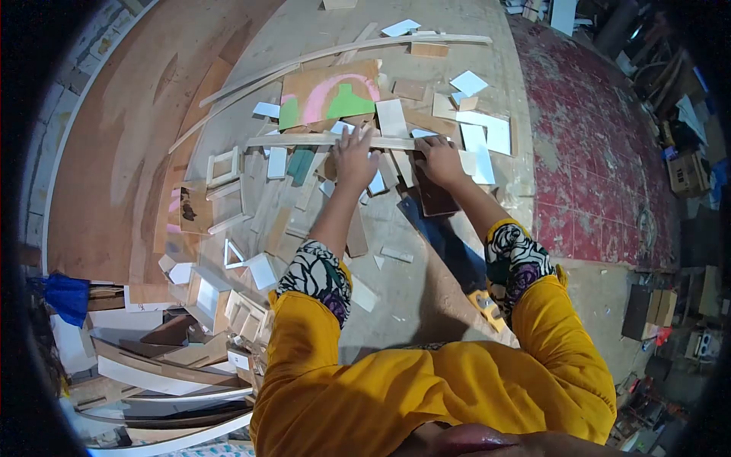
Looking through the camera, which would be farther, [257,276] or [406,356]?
[257,276]

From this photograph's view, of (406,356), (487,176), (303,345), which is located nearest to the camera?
(303,345)

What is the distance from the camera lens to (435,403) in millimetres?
198

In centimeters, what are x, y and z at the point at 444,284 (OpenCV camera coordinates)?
(16.0, 11.5, 54.0)

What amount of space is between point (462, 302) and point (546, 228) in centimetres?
97.8

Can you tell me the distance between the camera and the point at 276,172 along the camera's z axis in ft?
1.83

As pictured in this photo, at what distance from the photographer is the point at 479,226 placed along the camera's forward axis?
15.48 inches

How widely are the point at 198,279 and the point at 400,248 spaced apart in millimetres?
614

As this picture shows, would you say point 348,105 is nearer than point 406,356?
No

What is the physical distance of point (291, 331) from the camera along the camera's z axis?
0.875 ft

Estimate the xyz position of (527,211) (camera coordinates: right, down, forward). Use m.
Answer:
(0.401, -0.066, 0.538)

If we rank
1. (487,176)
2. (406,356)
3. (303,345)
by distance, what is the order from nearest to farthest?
1. (303,345)
2. (406,356)
3. (487,176)

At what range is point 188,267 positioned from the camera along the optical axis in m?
0.56

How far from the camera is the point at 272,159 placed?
1.827 feet

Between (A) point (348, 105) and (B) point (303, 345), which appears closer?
(B) point (303, 345)

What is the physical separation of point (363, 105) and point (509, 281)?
22.04 inches

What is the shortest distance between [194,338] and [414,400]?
5.149 ft

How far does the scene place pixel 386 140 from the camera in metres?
0.52

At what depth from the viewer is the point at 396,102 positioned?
1.802 ft

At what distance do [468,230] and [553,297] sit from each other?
31.7 centimetres

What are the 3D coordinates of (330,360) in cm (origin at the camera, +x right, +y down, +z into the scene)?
(-6.3, 16.3, 27.3)

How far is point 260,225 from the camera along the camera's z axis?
57.8 cm

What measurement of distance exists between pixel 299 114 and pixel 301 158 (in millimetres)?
152
